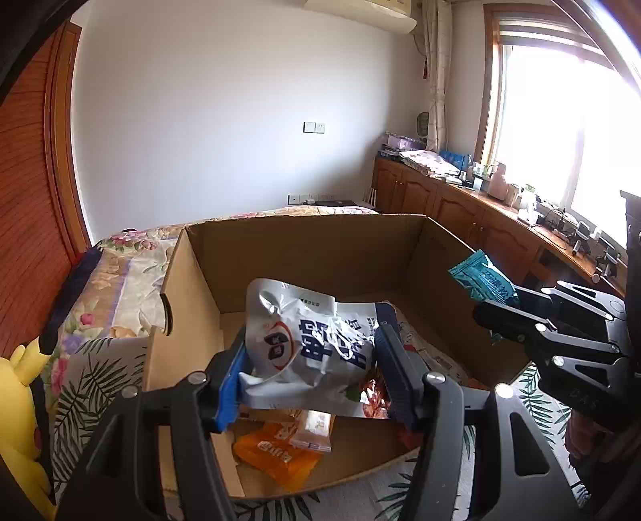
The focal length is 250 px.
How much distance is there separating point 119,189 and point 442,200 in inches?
89.41

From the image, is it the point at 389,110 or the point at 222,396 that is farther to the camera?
the point at 389,110

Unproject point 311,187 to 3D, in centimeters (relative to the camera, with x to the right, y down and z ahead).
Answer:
(-6.0, -63.6, 193.7)

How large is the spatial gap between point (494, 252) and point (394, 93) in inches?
60.55

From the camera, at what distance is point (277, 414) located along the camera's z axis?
16.9 cm

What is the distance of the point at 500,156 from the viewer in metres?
1.302

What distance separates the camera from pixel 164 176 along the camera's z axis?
143.8cm

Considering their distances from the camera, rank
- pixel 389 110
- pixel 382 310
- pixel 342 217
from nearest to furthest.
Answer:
pixel 382 310
pixel 342 217
pixel 389 110

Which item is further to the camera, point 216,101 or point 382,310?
point 216,101

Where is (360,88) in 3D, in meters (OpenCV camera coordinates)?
(0.334, -1.403, 1.558)

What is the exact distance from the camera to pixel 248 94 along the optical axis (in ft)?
4.425

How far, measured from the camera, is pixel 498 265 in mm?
1062

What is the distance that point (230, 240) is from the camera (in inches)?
9.54

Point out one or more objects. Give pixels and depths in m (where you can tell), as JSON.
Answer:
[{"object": "orange packet", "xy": [277, 453], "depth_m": 0.151}, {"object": "teal snack packet", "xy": [481, 281], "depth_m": 0.137}, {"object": "yellow plush toy", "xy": [20, 409]}, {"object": "open cardboard box", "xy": [305, 257], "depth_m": 0.281}]

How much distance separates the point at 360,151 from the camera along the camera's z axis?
6.192 feet

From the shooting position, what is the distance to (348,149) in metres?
1.844

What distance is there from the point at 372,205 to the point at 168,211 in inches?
66.91

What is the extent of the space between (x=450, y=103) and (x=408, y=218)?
1902 millimetres
